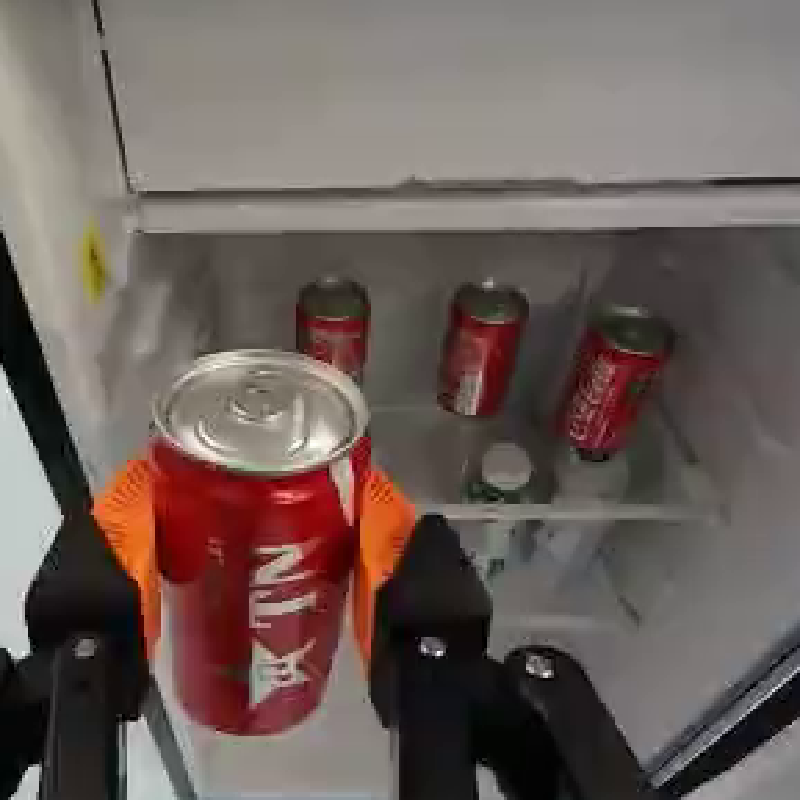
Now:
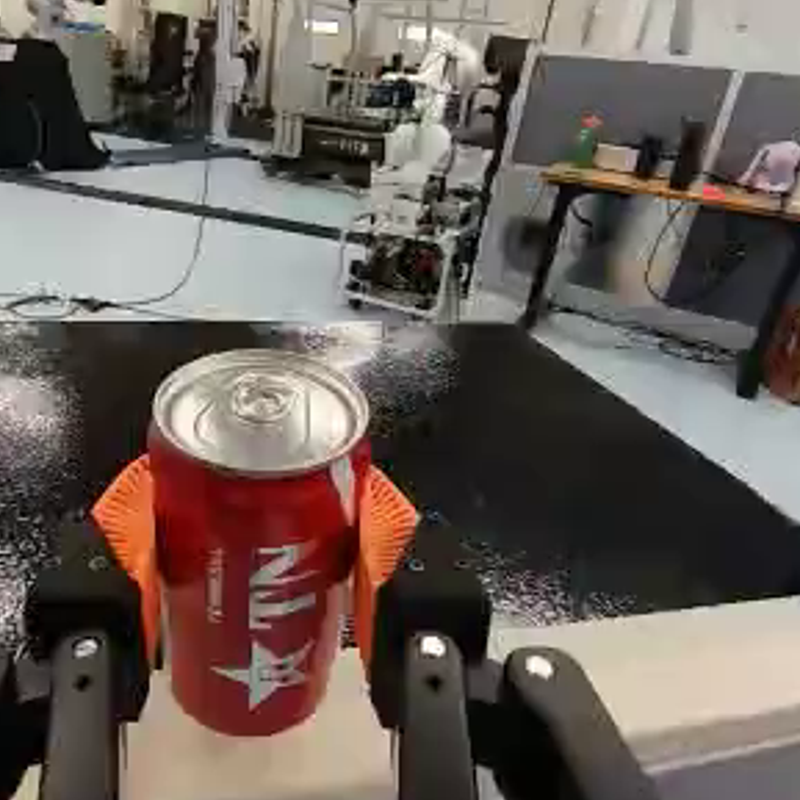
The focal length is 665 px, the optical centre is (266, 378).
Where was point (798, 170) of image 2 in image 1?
out of view
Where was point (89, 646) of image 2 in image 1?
on the gripper
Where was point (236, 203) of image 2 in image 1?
out of view
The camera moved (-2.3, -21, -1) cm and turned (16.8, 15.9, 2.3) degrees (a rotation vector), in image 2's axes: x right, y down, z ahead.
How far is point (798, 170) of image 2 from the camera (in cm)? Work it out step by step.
Match in image 1: out of view, so can't triangulate
Estimated depth: about 255.7 cm
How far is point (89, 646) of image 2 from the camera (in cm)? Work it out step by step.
Match in image 1: it moves with the camera, so can't triangulate
Estimated depth: about 12.5 cm
